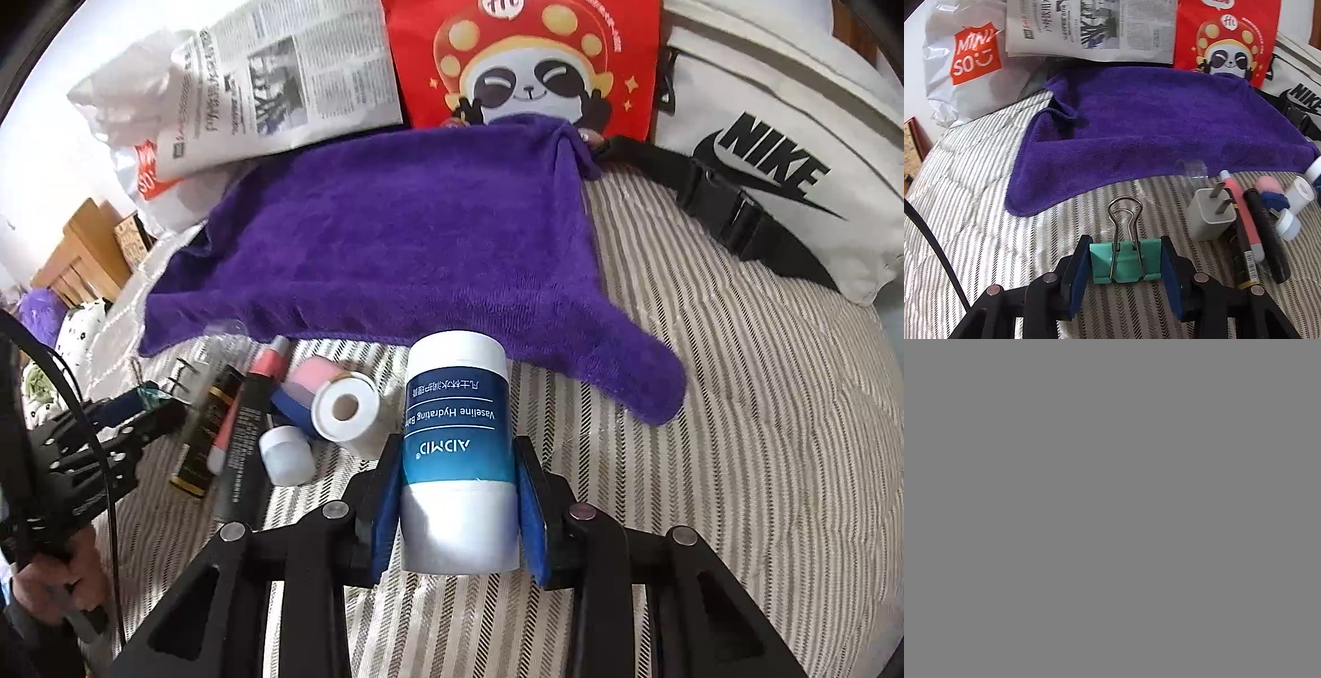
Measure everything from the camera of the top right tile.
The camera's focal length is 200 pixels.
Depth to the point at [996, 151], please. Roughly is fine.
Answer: 20 cm
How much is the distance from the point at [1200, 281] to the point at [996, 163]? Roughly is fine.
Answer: 21 cm
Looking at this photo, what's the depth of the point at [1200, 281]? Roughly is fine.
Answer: 6 cm
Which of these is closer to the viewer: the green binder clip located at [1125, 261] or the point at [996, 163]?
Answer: the green binder clip located at [1125, 261]
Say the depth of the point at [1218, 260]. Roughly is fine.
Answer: 11 cm
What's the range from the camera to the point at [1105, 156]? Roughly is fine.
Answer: 14 cm
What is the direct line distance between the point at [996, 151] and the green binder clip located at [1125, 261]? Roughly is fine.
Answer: 19 cm
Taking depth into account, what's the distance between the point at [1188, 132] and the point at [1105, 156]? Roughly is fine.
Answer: 11 cm
